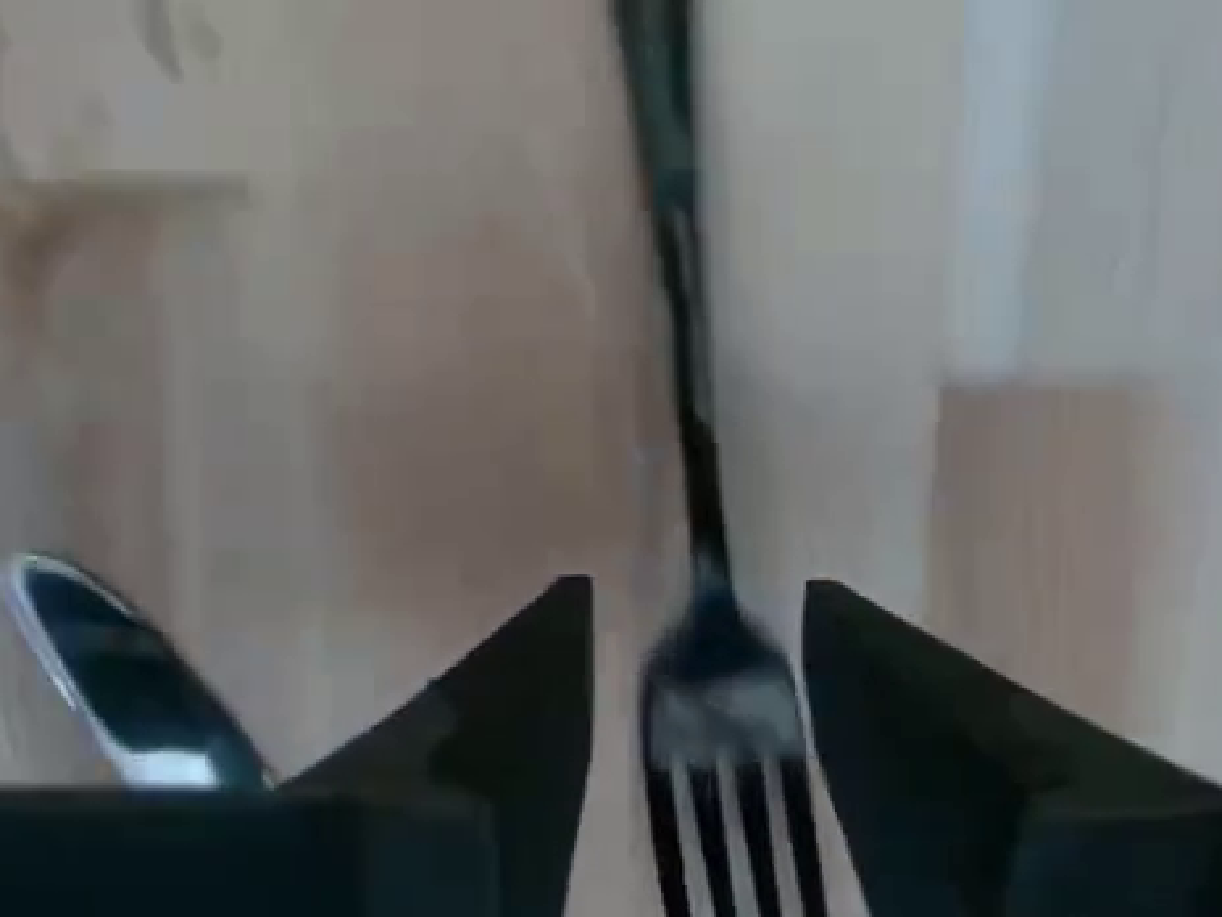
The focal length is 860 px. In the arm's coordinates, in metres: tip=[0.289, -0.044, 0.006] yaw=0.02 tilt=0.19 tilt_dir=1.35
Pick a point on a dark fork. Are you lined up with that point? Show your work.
Dark fork: pixel (691, 657)
Going straight down, the gripper lands at: (689, 576)
Offset right in the image: about 0.001 m
Offset up in the image: about -0.013 m
Image right, in the arm's axes = (cos(yaw), sin(yaw)) = (cos(0.02), sin(0.02)) = (1.000, 0.020)
Image up, in the arm's axes = (-sin(yaw), cos(yaw)) = (-0.020, 1.000)
Move = offset right * image right + offset up * image up = 0.001 * (1.000, 0.020) + (-0.013) * (-0.020, 1.000) = (0.001, -0.013) m
New position = tip + move = (0.289, -0.044) + (0.001, -0.013) = (0.290, -0.057) m
Length of the move = sqrt(0.001^2 + (-0.013)^2) = 0.013 m
Lined up (within 0.02 m)? 0.013 < 0.02, so yes
